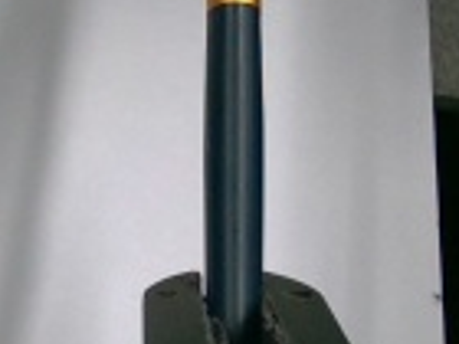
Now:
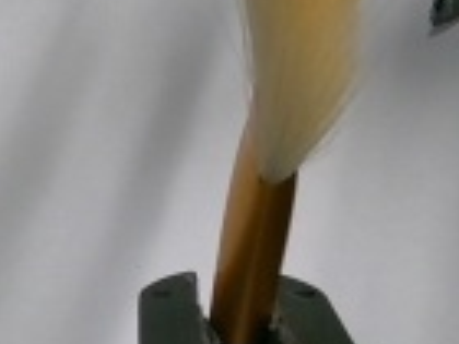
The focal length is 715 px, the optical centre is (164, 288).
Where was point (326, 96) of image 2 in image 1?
moved
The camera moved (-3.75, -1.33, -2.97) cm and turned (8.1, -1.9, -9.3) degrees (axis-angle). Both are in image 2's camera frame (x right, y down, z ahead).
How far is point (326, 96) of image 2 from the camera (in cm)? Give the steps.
Same point in image 1: it moved, so can't triangulate
Estimated depth ≈ 7.7 cm
